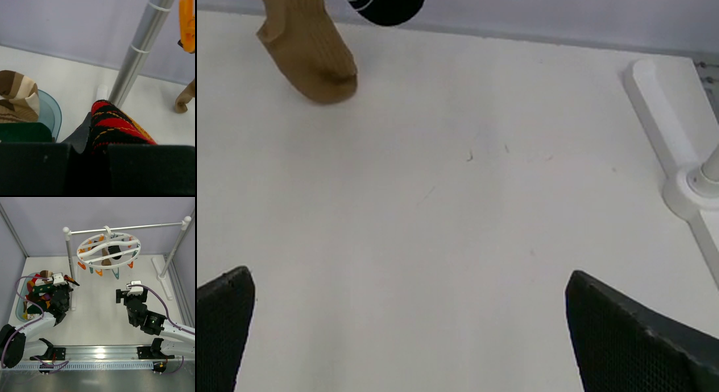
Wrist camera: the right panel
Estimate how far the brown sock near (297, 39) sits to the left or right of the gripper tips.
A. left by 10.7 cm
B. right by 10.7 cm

A.

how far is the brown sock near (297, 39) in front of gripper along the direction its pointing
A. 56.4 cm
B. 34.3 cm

B.

